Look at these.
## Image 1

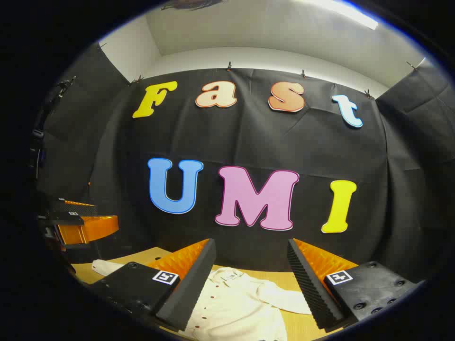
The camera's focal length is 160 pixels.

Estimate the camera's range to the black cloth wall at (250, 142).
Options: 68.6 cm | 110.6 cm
68.6 cm
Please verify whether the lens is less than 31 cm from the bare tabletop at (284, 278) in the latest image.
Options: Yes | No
No
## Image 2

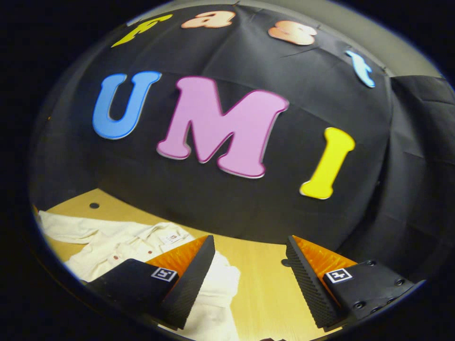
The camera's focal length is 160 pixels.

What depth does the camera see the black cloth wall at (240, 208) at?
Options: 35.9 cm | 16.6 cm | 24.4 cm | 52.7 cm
52.7 cm
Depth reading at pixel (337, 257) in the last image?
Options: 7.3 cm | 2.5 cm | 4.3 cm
7.3 cm
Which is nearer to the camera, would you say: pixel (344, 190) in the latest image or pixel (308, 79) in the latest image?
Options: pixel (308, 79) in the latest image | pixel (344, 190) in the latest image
pixel (308, 79) in the latest image
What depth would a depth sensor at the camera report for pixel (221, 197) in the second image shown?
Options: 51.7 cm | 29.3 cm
51.7 cm
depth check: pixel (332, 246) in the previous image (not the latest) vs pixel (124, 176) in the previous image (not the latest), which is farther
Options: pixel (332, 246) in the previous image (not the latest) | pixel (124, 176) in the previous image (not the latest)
pixel (124, 176) in the previous image (not the latest)
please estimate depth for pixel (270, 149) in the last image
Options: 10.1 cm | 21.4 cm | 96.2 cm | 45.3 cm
45.3 cm
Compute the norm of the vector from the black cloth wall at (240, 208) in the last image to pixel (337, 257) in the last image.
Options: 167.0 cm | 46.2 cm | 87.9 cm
46.2 cm
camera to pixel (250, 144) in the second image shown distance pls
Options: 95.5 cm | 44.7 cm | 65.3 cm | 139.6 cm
44.7 cm
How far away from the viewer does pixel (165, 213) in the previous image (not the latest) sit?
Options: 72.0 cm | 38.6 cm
72.0 cm
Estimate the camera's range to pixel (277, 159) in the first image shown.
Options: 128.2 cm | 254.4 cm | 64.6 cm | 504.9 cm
64.6 cm
